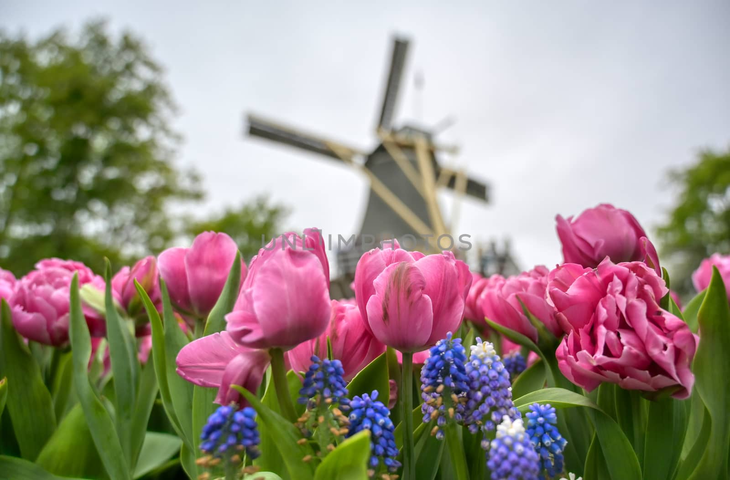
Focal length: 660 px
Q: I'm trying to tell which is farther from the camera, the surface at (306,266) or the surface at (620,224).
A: surface at (620,224)
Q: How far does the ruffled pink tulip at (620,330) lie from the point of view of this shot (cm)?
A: 36.3
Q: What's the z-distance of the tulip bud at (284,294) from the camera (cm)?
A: 32.4
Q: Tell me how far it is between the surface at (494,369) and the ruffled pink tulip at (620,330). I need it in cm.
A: 7.9
